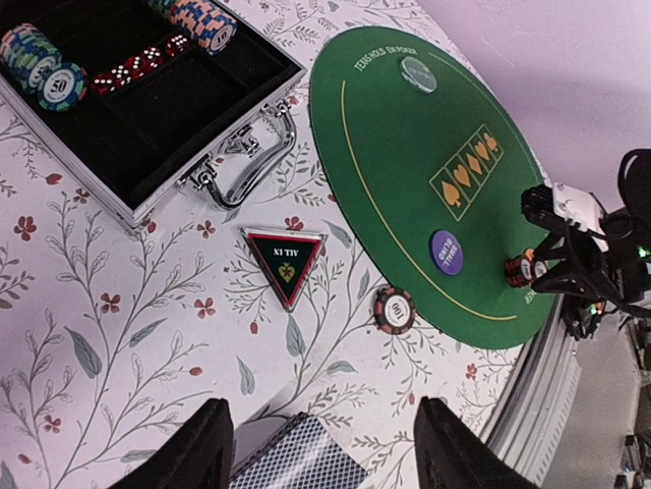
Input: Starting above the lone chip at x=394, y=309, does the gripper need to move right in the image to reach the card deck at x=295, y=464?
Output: no
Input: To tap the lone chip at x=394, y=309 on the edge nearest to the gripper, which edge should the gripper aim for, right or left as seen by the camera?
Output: left
